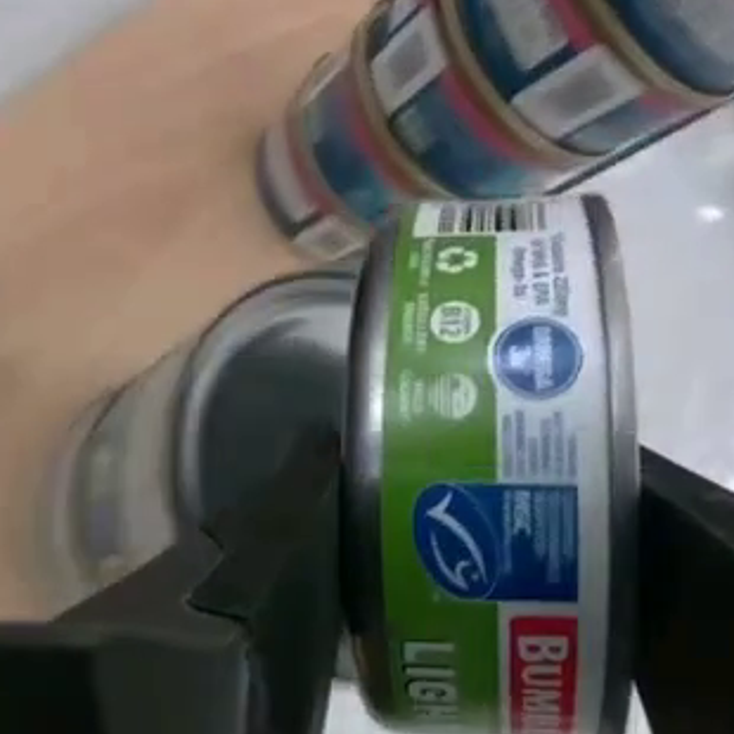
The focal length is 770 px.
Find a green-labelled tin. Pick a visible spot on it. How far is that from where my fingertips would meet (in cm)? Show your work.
Where the fingertips would meet: pixel (473, 460), depth ≈ 10.9 cm
Green-labelled tin: pixel (484, 469), depth ≈ 8.4 cm
Forward = object depth - fingertip depth = 8.4 - 10.9 = -2.5 cm
Right of the fingertips ≈ -0.1 cm
Down from the fingertips ≈ -0.3 cm
Total distance = sqrt(forward^2 + right^2 + down^2) = sqrt((-2.5)^2 + (-0.1)^2 + (-0.3)^2) = 2.5 cm
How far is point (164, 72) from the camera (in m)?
0.324
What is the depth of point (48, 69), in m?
0.311
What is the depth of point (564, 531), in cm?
8.3
